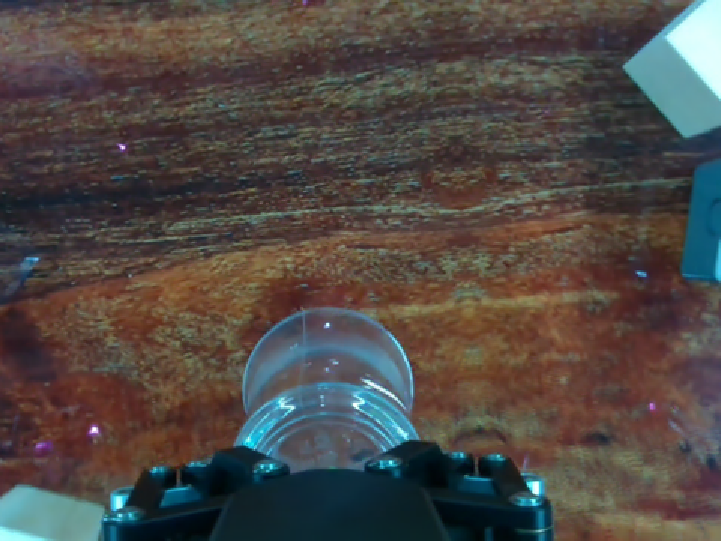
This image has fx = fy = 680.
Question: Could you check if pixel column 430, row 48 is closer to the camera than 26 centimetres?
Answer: No.

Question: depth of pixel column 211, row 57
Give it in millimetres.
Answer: 429 millimetres.

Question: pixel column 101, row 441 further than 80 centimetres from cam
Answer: No.

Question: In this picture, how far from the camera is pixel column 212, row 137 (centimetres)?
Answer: 42.9 centimetres.

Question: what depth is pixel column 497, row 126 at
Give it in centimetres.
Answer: 43.6 centimetres.

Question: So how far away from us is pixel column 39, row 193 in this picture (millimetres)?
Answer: 427 millimetres.

